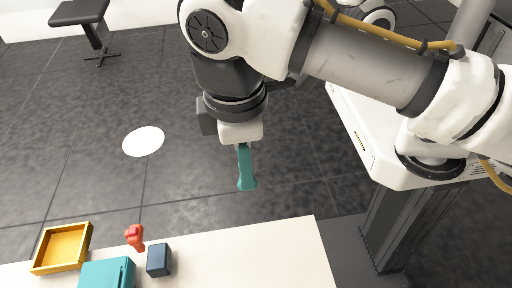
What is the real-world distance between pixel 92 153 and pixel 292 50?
2392 mm

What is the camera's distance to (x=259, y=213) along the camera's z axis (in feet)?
6.037

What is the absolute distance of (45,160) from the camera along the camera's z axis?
2240 mm

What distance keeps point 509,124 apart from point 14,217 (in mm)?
2468

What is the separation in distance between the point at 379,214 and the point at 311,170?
2.721ft

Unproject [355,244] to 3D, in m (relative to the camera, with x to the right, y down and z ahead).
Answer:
(0.470, 0.475, 1.423)

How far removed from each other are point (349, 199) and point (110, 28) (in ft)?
10.972

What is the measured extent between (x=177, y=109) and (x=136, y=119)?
1.122 feet

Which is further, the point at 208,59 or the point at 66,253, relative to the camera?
the point at 66,253

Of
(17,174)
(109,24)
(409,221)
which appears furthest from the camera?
(109,24)

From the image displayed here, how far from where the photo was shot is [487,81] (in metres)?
0.204

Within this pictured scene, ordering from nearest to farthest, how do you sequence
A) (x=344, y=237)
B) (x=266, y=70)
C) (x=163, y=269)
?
(x=266, y=70), (x=163, y=269), (x=344, y=237)

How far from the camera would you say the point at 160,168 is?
6.975ft

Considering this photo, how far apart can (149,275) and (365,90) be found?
2.319 feet

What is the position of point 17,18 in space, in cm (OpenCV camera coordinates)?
(-265.4, -139.7, 335.2)

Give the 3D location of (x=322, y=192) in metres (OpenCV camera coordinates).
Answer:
(0.423, 0.309, 1.917)

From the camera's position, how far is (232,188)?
6.483 ft

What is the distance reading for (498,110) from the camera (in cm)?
20.5

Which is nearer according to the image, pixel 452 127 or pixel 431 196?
pixel 452 127

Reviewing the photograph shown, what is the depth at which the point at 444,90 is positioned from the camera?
0.681 feet

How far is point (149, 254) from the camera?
74.5 centimetres

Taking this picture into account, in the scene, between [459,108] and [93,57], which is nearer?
[459,108]

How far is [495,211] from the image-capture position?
1762mm
